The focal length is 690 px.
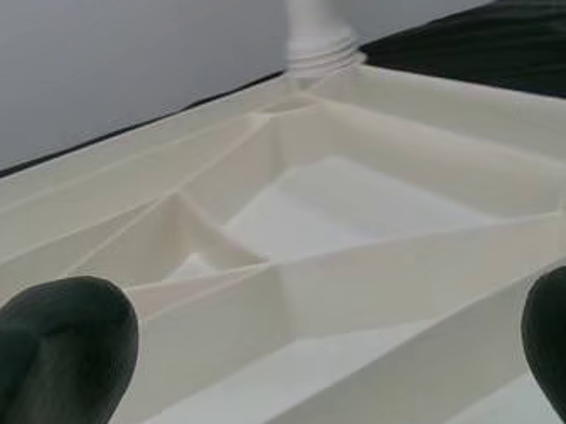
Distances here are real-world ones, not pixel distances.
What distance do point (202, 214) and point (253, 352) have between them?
94mm

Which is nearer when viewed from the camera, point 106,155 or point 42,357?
point 42,357

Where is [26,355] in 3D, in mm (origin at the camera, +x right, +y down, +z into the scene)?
(-27, 15, 70)

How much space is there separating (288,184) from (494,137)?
0.342 ft

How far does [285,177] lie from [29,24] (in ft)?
0.909

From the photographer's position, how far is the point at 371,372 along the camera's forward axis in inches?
6.40

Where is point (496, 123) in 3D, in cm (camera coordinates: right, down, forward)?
(9.6, -4.0, 31.0)

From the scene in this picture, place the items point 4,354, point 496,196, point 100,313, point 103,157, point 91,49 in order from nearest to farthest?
point 4,354 → point 100,313 → point 496,196 → point 103,157 → point 91,49

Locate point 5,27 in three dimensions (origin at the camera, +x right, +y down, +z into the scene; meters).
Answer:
(-0.208, -0.138, 0.513)

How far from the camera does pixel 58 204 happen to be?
348 mm

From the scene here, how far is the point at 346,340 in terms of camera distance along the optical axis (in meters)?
0.219

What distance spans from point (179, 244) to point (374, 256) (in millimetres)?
106

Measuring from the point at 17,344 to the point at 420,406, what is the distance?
11.5 cm

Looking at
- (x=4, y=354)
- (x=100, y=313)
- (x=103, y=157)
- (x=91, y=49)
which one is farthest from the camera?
(x=91, y=49)

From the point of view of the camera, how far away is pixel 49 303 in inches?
3.29

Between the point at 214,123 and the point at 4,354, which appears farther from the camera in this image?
the point at 214,123

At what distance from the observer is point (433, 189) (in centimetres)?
30.3

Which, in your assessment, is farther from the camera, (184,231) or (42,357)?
(184,231)

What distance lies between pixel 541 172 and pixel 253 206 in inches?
5.41

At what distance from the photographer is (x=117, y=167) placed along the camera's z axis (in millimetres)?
361

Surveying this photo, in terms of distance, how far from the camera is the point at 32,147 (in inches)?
21.28

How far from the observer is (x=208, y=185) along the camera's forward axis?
0.335 m

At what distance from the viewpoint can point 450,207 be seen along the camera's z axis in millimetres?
285
